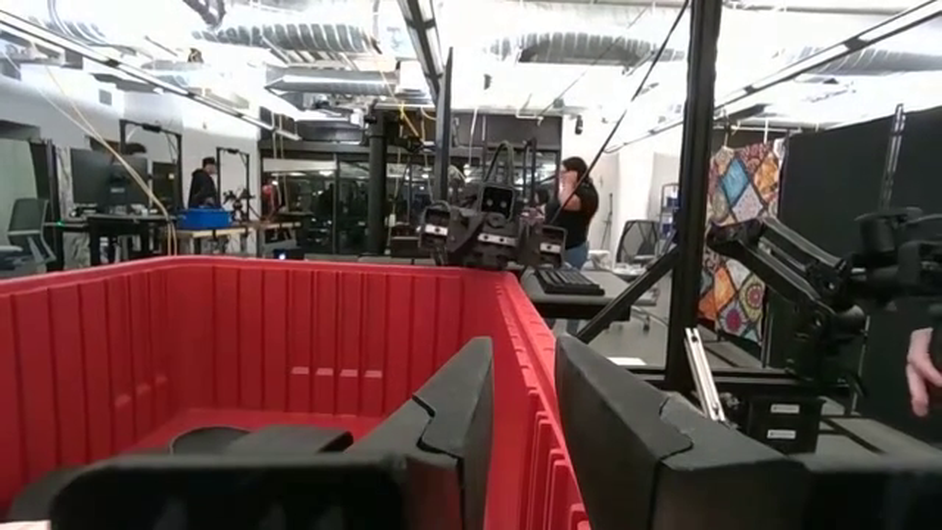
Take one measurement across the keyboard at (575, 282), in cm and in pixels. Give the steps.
True size ≈ 15.6 cm
Endpoints: (540, 282), (595, 282)
Size in the image = 595 − 540 = 55 px
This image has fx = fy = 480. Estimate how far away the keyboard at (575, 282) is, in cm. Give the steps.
Depth = focal length × true size / size in the image = 480 × 15.6 / 55 = 136.1 cm
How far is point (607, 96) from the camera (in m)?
6.282
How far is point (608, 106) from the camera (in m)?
6.307
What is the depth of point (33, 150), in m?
5.196
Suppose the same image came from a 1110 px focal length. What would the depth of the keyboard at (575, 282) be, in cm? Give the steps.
Depth = focal length × true size / size in the image = 1110 × 15.6 / 55 = 314.8 cm
